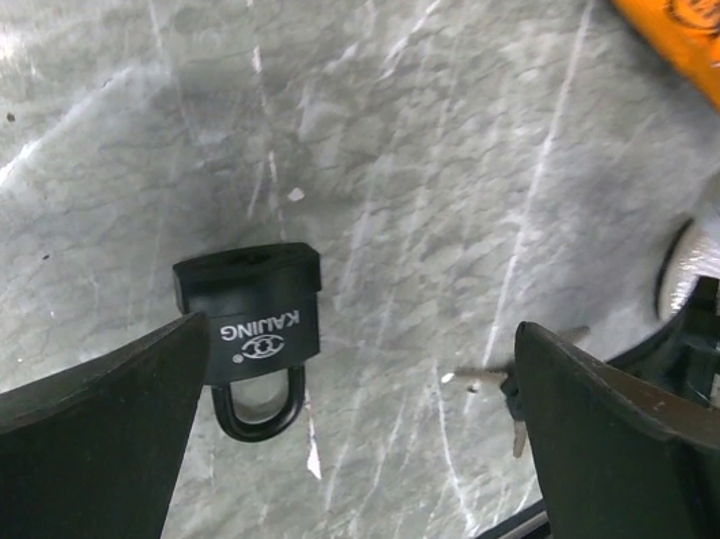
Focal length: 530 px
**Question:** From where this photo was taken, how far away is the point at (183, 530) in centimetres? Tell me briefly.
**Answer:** 25.3 cm or so.

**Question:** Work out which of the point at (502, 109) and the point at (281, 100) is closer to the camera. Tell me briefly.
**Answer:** That would be the point at (281, 100).

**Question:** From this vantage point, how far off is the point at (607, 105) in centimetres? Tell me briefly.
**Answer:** I'd estimate 31.1 cm.

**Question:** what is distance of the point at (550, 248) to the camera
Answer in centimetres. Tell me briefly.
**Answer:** It's roughly 31.9 cm from the lens.

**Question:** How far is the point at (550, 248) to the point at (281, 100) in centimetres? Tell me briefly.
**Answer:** About 18.7 cm apart.

